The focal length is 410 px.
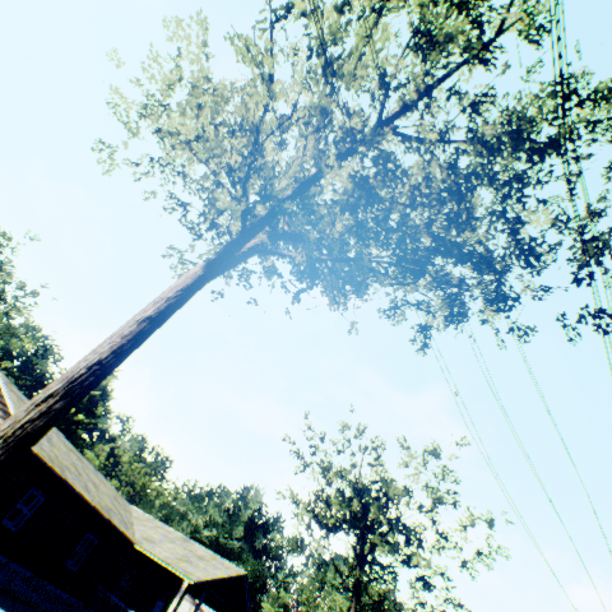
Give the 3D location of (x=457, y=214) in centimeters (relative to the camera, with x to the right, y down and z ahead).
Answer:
(381, -234, 1049)

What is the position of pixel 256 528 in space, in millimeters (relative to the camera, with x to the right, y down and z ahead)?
(-8733, 38444, 71919)

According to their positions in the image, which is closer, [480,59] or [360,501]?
[480,59]

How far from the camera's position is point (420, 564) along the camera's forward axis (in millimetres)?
29519

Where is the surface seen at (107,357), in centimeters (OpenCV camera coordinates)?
(-376, 96, 757)

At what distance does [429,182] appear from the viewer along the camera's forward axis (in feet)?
49.2

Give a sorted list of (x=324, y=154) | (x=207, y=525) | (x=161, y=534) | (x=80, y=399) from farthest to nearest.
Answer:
(x=207, y=525), (x=161, y=534), (x=324, y=154), (x=80, y=399)

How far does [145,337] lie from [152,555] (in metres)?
19.8

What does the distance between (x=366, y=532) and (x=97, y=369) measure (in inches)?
1338

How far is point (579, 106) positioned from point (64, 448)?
2705 cm

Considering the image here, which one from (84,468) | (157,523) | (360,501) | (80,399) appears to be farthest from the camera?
(360,501)

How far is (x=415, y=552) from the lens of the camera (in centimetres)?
2908

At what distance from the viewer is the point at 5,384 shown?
19.6 m

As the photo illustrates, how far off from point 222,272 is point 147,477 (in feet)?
270

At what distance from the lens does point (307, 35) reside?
7.18 meters

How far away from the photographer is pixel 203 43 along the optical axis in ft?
28.0

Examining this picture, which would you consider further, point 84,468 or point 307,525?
point 307,525

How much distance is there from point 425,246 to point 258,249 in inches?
275

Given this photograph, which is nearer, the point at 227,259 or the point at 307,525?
the point at 227,259

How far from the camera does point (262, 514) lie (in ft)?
233

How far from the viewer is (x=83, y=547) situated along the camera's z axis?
23740 millimetres

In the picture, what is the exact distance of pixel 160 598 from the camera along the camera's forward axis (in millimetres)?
27621

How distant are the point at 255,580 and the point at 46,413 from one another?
2643 inches
